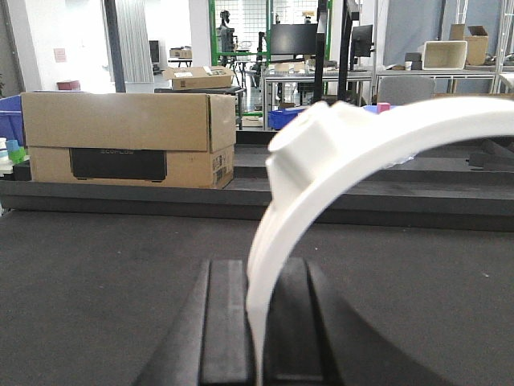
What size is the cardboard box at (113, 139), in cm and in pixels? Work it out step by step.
Physical size ≈ 51.4 cm
Opposite edges: (27, 139), (235, 141)
Apparent size = √((235 − 27)² + (141 − 139)²) = 208 px
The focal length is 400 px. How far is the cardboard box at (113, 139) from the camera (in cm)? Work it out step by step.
Depth = focal length × physical size / apparent size = 400 × 51.4 / 208 = 98.8 cm
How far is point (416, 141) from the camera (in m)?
0.077
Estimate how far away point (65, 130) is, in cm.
95.4
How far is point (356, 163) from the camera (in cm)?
7.9
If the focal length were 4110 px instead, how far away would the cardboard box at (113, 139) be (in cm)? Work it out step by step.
Depth = focal length × physical size / apparent size = 4110 × 51.4 / 208 = 1015.6 cm
